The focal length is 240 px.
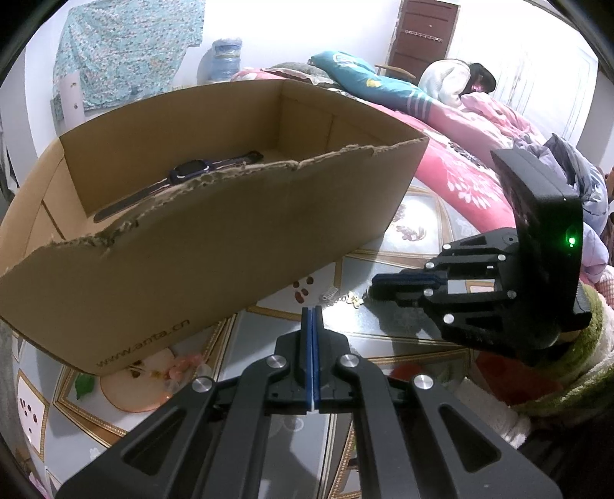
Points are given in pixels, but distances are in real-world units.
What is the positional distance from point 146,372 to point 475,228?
38.6 cm

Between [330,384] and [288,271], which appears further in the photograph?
[288,271]

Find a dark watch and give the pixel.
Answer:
(190, 175)

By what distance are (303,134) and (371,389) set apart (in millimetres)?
284

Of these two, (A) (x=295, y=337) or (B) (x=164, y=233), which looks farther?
(A) (x=295, y=337)

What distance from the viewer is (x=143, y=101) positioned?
164 mm

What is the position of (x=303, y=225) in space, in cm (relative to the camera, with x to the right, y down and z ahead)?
(-0.2, -1.9, 13.3)

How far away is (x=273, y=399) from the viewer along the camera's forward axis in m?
0.07

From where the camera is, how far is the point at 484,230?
261mm

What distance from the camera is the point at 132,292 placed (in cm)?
8.3

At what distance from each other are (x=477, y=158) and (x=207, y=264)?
67.6 centimetres

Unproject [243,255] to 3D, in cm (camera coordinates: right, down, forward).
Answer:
(-3.3, -0.2, 11.8)

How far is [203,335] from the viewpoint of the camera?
14.5 centimetres

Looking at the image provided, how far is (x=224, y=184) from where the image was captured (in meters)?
0.08

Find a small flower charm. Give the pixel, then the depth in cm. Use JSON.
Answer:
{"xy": [354, 298], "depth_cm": 18.4}

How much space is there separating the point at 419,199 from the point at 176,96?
32.2 cm

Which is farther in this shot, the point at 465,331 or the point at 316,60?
the point at 316,60

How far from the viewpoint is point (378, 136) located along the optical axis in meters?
0.19

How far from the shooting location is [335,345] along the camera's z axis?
0.09 m
